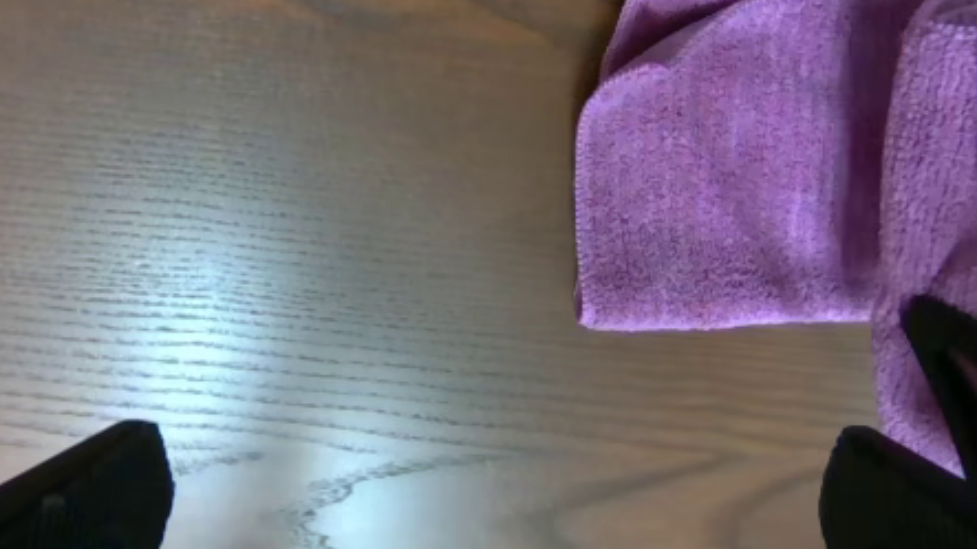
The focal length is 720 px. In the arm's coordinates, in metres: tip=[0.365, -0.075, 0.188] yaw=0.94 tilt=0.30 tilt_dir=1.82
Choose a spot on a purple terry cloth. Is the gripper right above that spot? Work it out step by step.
Purple terry cloth: pixel (832, 142)
Spot straight below the gripper: (391, 180)
Offset right in the picture ≈ 0.176 m
Offset up in the picture ≈ 0.016 m
Picture right, in the arm's axes = (cos(yaw), sin(yaw)) = (cos(0.94), sin(0.94)) = (0.590, 0.808)
Picture up, in the arm's axes = (-sin(yaw), cos(yaw)) = (-0.808, 0.590)
Move = offset right × picture right + offset up × picture up = 0.176 × (0.590, 0.808) + 0.016 × (-0.808, 0.590) = (0.091, 0.152) m
Goal = tip + move = (0.365, -0.075) + (0.091, 0.152) = (0.456, 0.077) m
Length of the move = √(0.091² + 0.152²) = 0.177 m
Lined up (within 0.02 m)? 0.177 ≥ 0.02, so no
